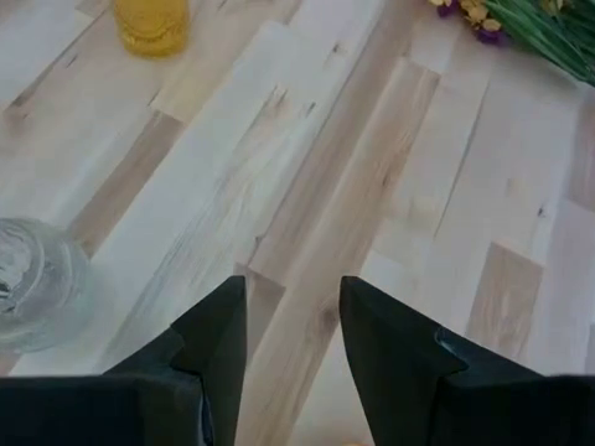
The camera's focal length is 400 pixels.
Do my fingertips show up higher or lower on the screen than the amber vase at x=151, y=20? lower
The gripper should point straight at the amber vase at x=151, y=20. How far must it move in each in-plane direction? 96 millimetres to the left / 102 millimetres up
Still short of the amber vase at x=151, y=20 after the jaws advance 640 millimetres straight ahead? no
